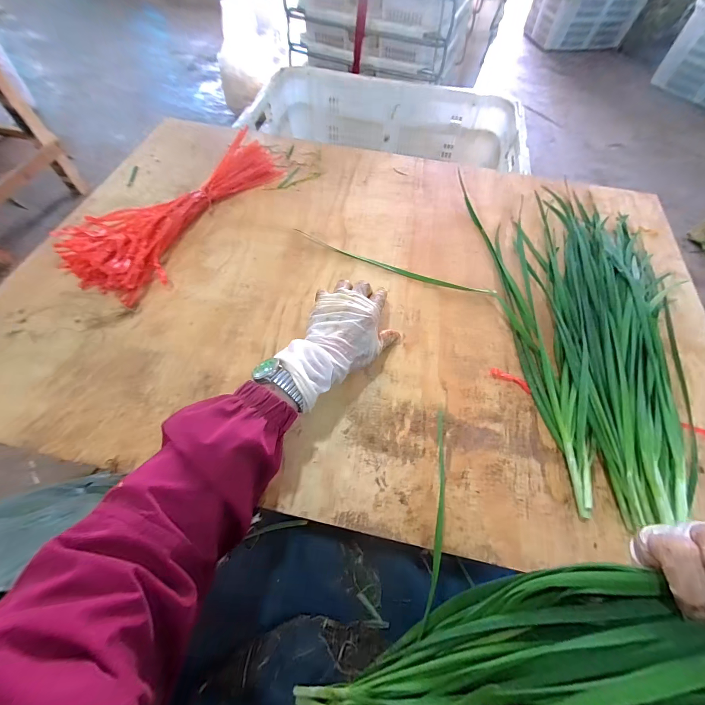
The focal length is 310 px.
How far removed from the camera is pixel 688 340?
404 mm

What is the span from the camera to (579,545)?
0.285m

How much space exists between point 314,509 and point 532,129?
202.7cm

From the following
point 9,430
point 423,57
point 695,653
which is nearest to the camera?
point 695,653

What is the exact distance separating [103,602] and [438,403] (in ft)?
0.984

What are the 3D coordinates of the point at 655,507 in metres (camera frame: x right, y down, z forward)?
(0.269, 0.137, 0.274)

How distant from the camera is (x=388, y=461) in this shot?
315 millimetres

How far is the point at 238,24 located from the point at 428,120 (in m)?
1.026

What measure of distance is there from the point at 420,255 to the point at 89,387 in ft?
1.462

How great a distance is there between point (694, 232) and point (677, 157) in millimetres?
561

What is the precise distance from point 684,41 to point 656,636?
2.817 m

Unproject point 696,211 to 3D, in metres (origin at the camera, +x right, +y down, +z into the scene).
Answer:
(1.411, -0.577, 1.269)

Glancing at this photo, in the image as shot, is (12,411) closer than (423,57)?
Yes

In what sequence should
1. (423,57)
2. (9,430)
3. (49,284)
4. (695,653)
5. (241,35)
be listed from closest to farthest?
(695,653) < (9,430) < (49,284) < (423,57) < (241,35)

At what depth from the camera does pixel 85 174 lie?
1344 millimetres

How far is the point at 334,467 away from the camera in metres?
0.310

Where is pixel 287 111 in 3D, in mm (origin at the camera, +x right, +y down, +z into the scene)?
(-191, -710, 911)

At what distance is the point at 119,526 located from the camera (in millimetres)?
183

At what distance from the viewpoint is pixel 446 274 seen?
43.6 cm

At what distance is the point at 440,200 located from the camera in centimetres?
51.2

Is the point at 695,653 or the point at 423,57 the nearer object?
the point at 695,653

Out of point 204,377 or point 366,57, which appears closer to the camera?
point 204,377

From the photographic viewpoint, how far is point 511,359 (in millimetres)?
377
